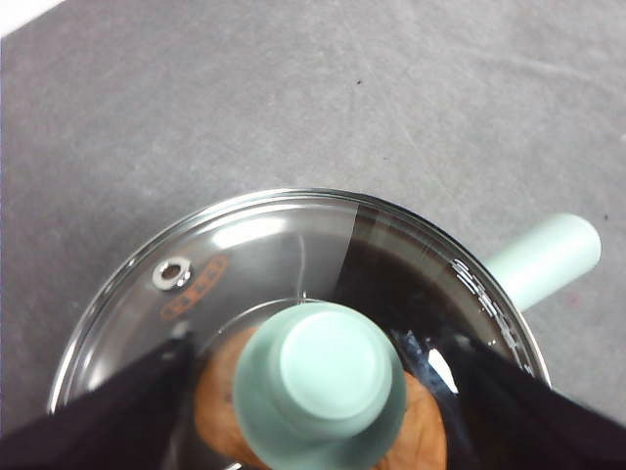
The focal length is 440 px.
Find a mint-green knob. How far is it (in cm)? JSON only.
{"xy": [329, 368], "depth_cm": 10.5}
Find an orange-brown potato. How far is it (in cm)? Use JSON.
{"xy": [420, 431], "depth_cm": 14.8}
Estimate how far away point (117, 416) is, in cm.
8.5
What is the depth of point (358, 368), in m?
0.105
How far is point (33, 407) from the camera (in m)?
0.259
